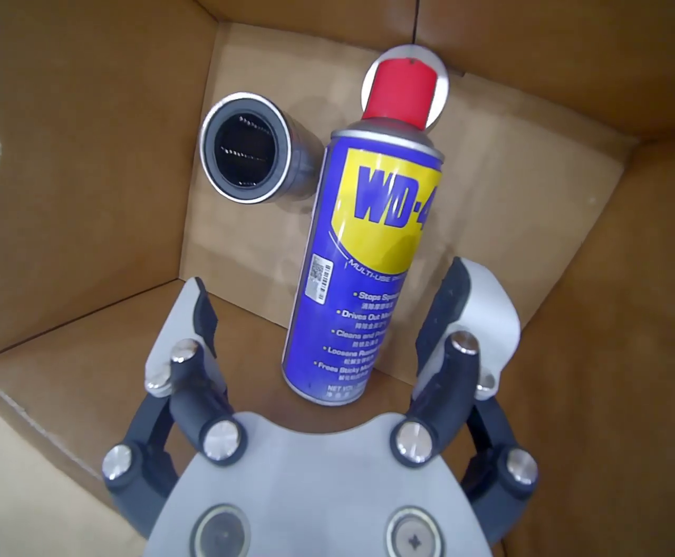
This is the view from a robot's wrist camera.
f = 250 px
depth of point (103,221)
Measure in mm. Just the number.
152
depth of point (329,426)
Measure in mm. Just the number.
156
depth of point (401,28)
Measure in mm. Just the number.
123
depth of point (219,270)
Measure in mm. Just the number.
221
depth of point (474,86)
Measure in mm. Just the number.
141
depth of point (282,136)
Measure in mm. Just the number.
113
